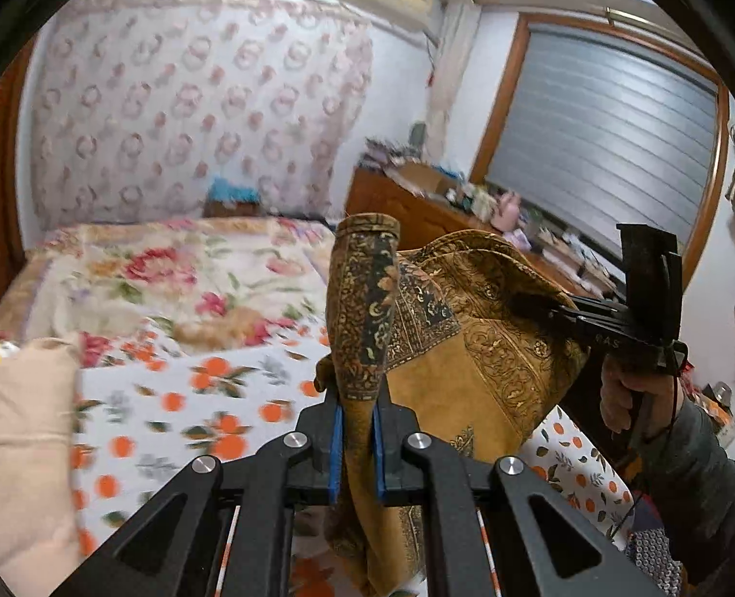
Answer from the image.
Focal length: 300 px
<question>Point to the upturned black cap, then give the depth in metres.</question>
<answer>I can't answer that: there isn't an upturned black cap in the photo.</answer>
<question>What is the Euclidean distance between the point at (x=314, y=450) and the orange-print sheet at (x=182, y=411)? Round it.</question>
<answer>In the real scene, the point at (x=314, y=450) and the orange-print sheet at (x=182, y=411) are separated by 0.21 metres, point to point.</answer>
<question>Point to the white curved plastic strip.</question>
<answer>No white curved plastic strip in view, so I can't say.</answer>
